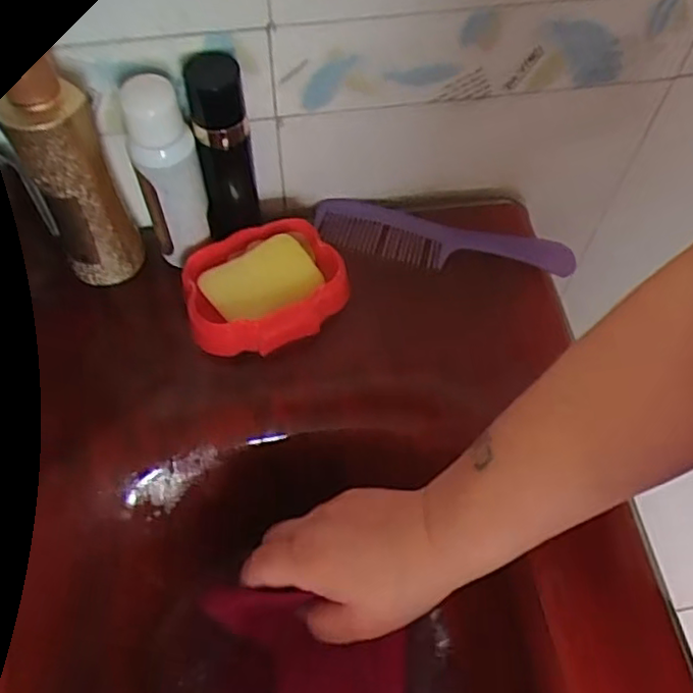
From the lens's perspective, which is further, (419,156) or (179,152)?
(419,156)

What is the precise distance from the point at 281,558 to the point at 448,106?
0.34 metres

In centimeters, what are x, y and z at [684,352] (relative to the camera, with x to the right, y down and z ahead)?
(16.0, 0.3, 32.4)

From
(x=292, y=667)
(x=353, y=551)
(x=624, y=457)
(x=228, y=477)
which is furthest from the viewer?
(x=228, y=477)

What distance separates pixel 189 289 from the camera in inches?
19.35

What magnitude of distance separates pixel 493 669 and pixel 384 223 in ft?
1.11

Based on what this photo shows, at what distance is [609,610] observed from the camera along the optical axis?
45.9cm

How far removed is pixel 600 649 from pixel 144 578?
31.1 centimetres

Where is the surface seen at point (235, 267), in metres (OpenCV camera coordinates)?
(-0.081, -0.058, 0.497)

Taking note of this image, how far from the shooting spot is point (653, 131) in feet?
1.81

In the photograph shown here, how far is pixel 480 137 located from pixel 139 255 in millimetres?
280

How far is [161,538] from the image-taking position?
0.47 metres

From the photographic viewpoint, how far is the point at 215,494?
0.48 m

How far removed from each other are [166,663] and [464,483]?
24.2cm

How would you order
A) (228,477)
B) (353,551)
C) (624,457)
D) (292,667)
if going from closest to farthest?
(624,457) < (353,551) < (292,667) < (228,477)

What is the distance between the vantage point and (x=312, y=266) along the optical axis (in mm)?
506

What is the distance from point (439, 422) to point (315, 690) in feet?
0.65

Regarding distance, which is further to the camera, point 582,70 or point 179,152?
point 582,70

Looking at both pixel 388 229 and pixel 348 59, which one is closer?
pixel 348 59

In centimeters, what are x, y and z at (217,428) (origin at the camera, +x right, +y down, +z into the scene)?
(-9.2, 5.9, 48.9)

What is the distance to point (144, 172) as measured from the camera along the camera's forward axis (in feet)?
1.46

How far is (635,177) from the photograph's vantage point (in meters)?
0.59

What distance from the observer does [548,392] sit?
0.37 meters
